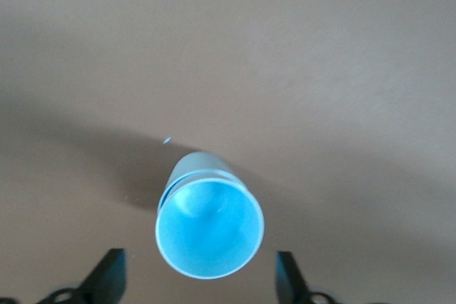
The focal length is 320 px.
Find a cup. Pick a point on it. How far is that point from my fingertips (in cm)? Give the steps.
Where the fingertips would meet: pixel (200, 273), depth ≈ 16.4 cm
Cup: pixel (210, 228), depth ≈ 30.4 cm
Ahead = object depth − fingertip depth = 30.4 − 16.4 = 14.0 cm
Right of the fingertips ≈ 0.0 cm
Down from the fingertips ≈ 0.9 cm
Straight-line distance = √(ahead² + right² + down²) = √(14.0² + 0.0² + 0.9²) = 14.0 cm
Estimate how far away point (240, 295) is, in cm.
37.9
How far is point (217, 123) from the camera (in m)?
0.314
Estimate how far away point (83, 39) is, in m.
0.278
